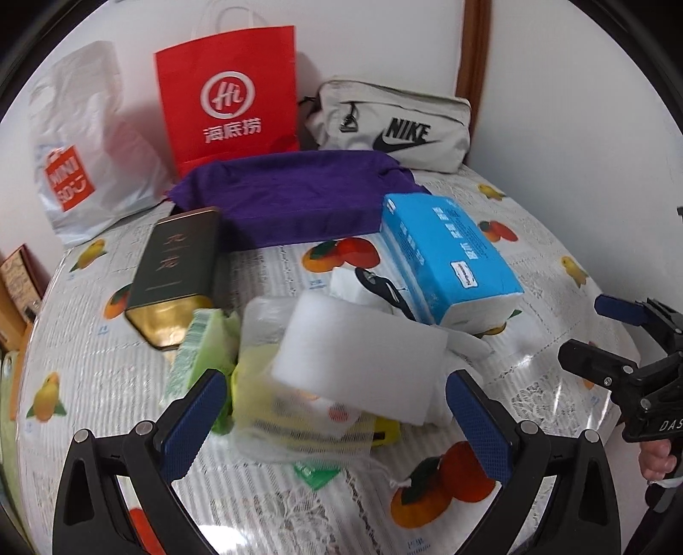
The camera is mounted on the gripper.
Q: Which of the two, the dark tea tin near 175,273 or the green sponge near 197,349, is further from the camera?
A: The dark tea tin
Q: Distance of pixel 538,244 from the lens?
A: ~33.5 cm
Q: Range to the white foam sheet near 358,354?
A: ~12.4 cm
